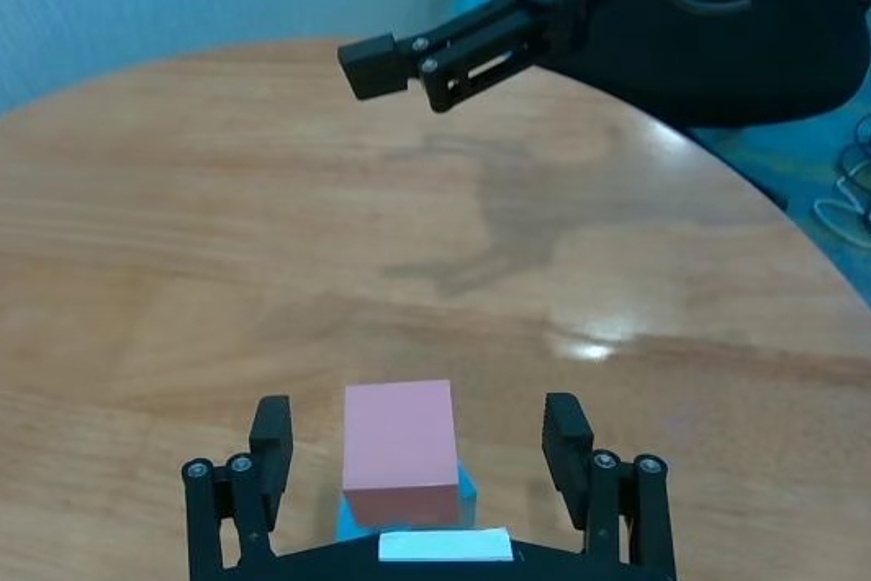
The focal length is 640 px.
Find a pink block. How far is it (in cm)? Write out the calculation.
Location: (401, 447)
Edge pixels: (345, 455), (456, 452)
Span in the image = √((456 - 345)² + (455 - 452)²) = 111 px
Actual span ≈ 2.9 cm
Distance from the camera = focal length · actual span / span in the image = 640 · 2.9 / 111 = 16.7 cm
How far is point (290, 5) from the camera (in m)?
0.766
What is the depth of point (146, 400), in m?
0.287
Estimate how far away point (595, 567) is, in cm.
10.1
